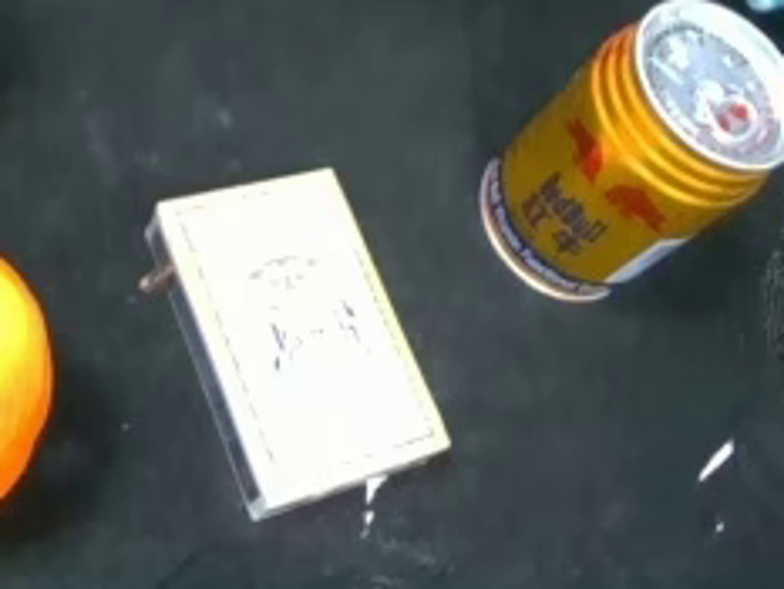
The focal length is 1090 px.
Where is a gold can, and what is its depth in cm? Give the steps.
Pixel: (667, 132)
Endpoints: (521, 275), (761, 35)
Apparent size = sqrt((761 - 521)^2 + (275 - 35)^2) = 339 px
Real size: about 10.7 cm
Distance = focal length * real size / apparent size = 1090 * 10.7 / 339 = 34.4 cm
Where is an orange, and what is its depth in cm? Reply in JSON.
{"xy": [8, 388], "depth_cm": 24.5}
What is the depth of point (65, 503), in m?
0.30
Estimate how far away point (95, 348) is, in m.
0.32
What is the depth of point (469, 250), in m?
0.38
